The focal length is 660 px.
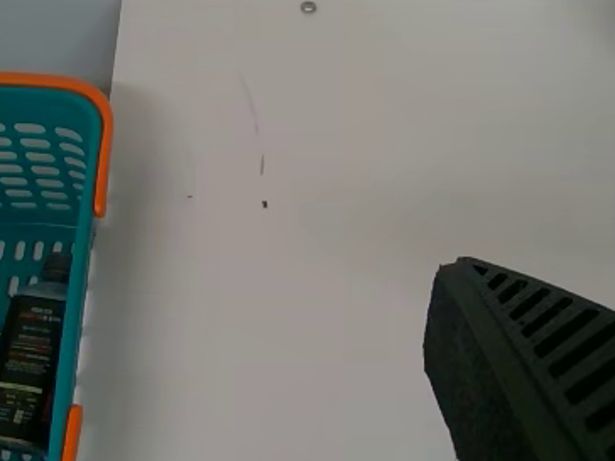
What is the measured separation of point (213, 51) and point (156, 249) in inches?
7.56

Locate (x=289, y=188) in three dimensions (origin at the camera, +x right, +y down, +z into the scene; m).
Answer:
(-0.015, -0.033, 0.512)

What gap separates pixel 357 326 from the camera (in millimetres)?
469

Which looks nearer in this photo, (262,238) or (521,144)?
(262,238)

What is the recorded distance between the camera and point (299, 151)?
0.53 meters

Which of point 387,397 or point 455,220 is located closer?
point 387,397

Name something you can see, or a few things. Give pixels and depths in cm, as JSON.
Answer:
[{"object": "dark coffee bottle", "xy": [24, 367], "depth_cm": 49.8}, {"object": "basket", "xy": [97, 171], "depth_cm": 42.9}]

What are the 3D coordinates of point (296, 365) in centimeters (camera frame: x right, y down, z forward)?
(-0.8, 9.2, 45.2)

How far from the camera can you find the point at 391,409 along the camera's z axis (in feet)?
1.46

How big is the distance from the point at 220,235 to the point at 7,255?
0.836ft

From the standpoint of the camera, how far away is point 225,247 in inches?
19.09

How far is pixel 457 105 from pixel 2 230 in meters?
0.44

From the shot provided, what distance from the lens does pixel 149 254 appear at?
0.48 metres

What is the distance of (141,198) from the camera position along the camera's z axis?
49.5 centimetres

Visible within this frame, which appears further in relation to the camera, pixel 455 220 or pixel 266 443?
pixel 455 220

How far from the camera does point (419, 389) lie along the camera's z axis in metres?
0.45

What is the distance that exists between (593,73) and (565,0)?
0.277ft

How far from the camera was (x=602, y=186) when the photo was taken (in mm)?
542
